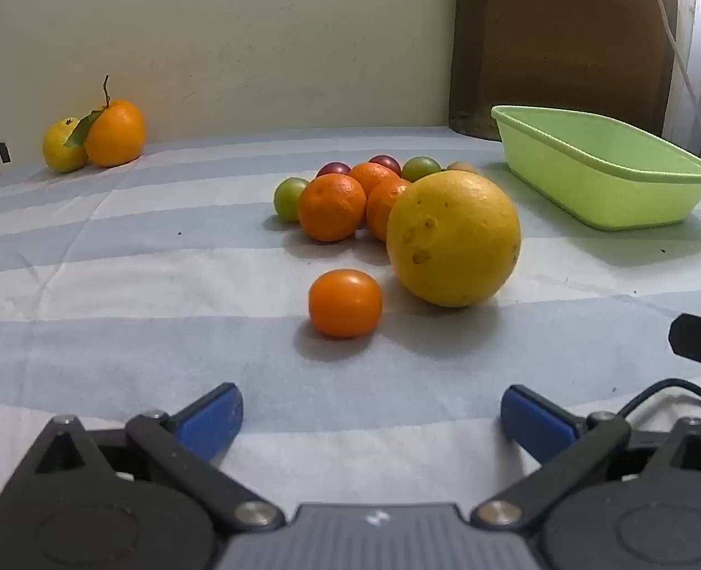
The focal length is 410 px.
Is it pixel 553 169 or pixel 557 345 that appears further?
pixel 553 169

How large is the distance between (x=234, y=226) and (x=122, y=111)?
27.0 centimetres

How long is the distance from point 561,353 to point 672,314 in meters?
0.090

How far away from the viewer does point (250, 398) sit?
0.511 feet

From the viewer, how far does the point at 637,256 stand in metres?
0.229

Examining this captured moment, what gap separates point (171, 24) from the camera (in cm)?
39.2

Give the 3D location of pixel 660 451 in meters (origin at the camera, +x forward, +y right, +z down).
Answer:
(0.063, 0.064, 0.035)

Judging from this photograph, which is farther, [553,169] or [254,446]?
[553,169]

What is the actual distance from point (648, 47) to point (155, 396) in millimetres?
703

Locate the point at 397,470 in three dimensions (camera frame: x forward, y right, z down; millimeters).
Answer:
(130, 15, 63)

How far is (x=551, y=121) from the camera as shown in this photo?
0.352 m

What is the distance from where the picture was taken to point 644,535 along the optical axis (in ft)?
0.139

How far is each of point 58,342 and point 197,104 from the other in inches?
14.97

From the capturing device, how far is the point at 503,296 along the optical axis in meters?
0.201

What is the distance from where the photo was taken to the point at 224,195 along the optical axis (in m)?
0.305

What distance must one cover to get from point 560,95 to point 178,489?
23.27 inches

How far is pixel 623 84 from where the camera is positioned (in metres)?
0.455

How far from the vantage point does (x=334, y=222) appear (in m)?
0.230

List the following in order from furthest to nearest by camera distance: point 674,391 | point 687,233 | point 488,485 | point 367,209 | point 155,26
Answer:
point 155,26 → point 687,233 → point 367,209 → point 674,391 → point 488,485

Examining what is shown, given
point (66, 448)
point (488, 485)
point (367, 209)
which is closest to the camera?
point (66, 448)

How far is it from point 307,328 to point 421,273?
57 millimetres

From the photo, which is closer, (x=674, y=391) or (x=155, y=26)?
(x=674, y=391)

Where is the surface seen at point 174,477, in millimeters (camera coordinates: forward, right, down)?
(69, -35, 37)
